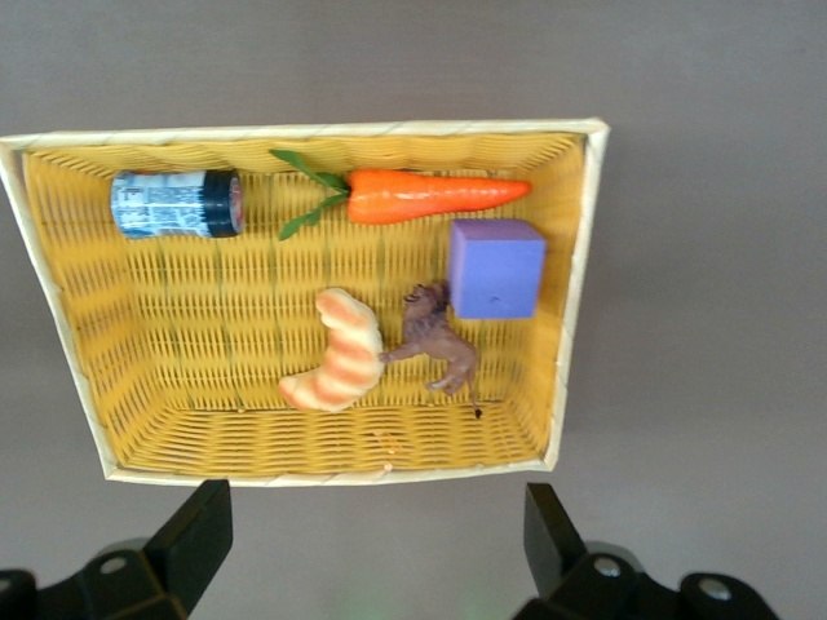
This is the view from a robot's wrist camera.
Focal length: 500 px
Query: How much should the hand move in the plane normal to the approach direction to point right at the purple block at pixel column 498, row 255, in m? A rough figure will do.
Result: 0.07 m to the right, then 0.08 m up
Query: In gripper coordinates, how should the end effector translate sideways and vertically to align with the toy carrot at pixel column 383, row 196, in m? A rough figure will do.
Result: 0.01 m to the left, then 0.12 m up
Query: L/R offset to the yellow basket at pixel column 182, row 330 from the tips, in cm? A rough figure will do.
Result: 19 cm to the left
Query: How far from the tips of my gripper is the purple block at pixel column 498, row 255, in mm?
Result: 234 mm
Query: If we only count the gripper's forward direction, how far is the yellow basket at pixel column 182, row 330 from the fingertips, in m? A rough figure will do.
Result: 0.27 m
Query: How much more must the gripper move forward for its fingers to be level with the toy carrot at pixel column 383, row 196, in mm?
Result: 213 mm
